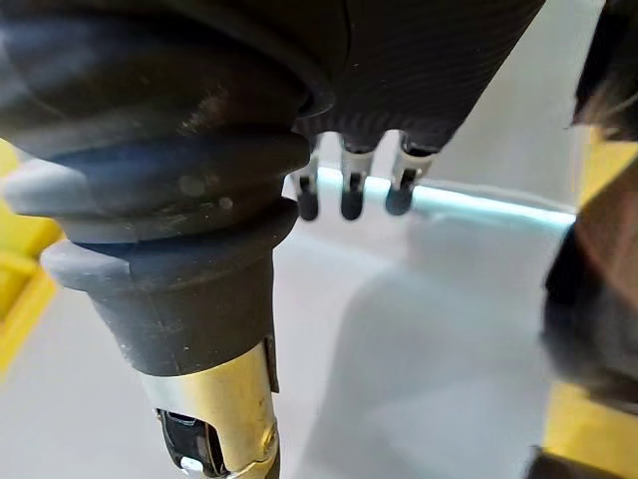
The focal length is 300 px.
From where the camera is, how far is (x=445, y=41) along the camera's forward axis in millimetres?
59

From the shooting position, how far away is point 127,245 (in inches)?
2.25

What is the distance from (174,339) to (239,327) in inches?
0.55

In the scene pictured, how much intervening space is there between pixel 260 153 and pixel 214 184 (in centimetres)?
1.0

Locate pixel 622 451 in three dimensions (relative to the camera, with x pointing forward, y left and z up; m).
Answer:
(0.112, -0.121, -0.077)

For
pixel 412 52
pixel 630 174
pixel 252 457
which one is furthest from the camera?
pixel 630 174

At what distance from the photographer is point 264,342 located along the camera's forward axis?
0.080 meters

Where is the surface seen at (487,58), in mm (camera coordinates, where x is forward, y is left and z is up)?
(64, -38, 41)

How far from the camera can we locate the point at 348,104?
7.8 centimetres

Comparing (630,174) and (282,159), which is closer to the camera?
(282,159)

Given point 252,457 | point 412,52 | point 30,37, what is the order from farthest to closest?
point 252,457 → point 412,52 → point 30,37

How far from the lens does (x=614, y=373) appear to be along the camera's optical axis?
12.8 cm

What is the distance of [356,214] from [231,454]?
151mm

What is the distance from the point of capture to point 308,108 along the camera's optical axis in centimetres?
6.4

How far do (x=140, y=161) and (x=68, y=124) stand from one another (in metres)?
0.011

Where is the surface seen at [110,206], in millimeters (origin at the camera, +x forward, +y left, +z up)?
(51, 34, 8)

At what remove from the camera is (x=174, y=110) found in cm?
4.4

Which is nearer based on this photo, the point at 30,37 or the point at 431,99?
the point at 30,37

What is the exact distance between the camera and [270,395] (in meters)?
0.092

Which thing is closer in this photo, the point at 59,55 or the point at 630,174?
the point at 59,55

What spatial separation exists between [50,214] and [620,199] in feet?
0.664

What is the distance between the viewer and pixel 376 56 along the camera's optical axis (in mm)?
61

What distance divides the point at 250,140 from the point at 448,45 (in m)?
0.045
